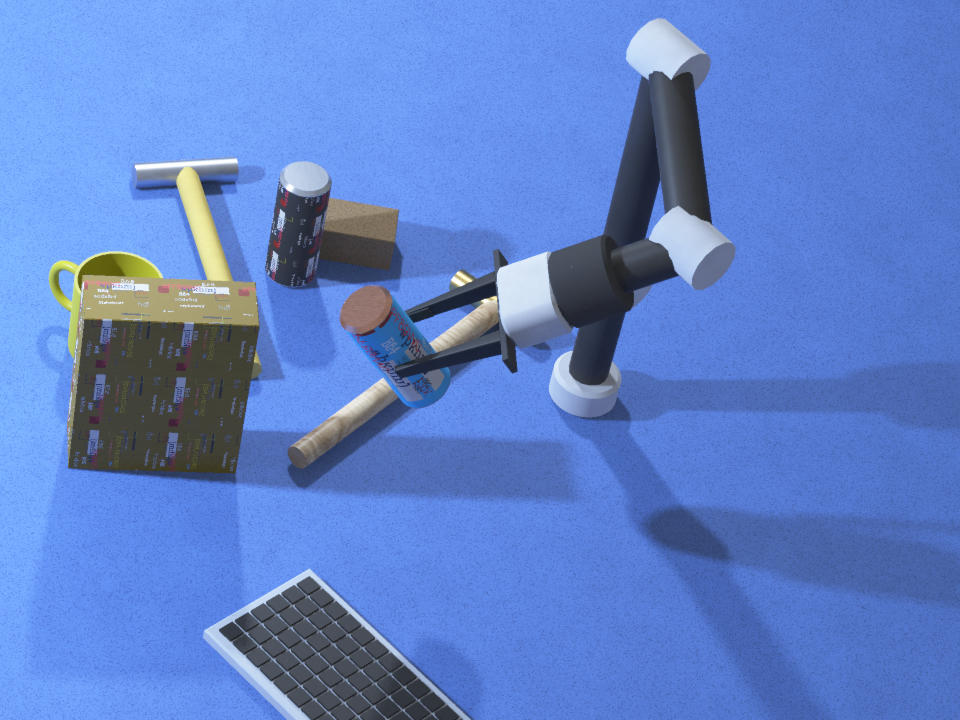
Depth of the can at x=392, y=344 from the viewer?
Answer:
It's roughly 277 cm from the lens.
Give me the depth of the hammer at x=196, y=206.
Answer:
That's 318 cm.
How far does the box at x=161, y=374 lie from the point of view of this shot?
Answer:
It's roughly 285 cm from the lens.
